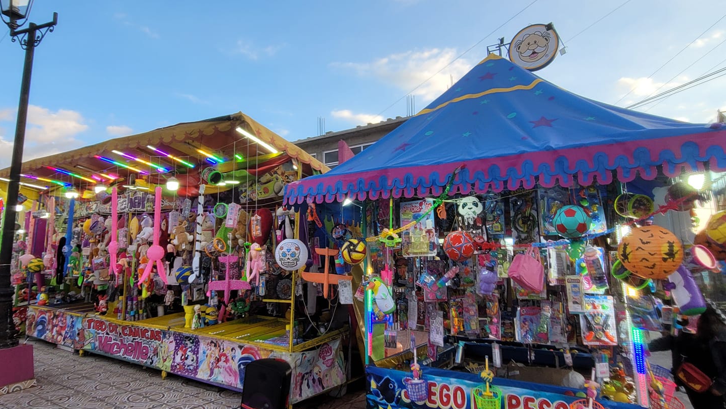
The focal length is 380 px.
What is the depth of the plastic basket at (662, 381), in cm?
356.0
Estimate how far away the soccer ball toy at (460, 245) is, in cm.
348.6
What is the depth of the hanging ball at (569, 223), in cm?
314.1
